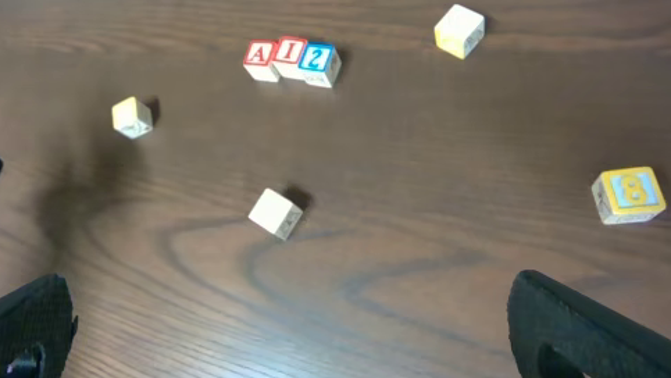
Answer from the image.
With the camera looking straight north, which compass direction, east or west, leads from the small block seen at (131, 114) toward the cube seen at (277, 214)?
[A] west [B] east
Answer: B
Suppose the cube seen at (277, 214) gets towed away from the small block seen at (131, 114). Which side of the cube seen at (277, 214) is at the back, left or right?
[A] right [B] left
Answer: B
